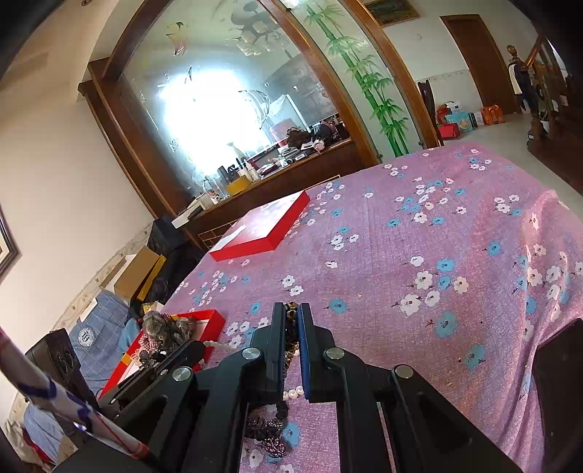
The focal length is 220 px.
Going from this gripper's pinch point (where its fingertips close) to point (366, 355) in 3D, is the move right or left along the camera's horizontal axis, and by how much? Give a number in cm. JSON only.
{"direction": "right", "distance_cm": 7.4}

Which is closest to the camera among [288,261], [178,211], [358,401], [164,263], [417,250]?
[358,401]

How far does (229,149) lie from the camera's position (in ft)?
3.634

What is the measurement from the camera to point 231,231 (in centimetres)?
67.4

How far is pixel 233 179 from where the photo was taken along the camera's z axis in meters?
1.048

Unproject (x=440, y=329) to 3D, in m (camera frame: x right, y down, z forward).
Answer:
(0.141, 0.072, 0.163)

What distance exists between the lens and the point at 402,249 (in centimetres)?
28.1

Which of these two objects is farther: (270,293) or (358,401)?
(270,293)

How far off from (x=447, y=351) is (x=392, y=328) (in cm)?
6.5

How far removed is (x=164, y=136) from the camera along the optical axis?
1.216 metres

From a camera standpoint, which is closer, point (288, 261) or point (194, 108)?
point (288, 261)

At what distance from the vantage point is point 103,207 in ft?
4.344

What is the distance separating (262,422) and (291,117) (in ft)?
3.355

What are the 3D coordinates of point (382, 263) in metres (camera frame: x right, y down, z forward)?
(0.127, 0.016, 0.280)

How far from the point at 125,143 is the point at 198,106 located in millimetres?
644

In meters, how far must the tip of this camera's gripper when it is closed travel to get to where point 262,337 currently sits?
0.038

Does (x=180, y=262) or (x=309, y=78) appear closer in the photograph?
(x=309, y=78)

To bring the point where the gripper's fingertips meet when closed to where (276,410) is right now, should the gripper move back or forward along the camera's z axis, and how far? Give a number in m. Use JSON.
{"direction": "forward", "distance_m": 0.054}

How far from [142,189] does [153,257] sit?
0.626 metres

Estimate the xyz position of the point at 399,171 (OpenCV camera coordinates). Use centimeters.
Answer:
(28.2, -20.1, 48.7)

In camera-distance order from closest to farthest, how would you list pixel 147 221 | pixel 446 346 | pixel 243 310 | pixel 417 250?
pixel 446 346 < pixel 417 250 < pixel 243 310 < pixel 147 221

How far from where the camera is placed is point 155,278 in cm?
114.5

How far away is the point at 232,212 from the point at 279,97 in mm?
600

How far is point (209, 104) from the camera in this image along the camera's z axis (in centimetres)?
96.3

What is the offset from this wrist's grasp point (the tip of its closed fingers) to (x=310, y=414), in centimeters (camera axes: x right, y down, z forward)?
(1.9, 11.2, 3.4)

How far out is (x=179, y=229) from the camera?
144.2 centimetres

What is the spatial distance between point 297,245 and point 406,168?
1.131 ft
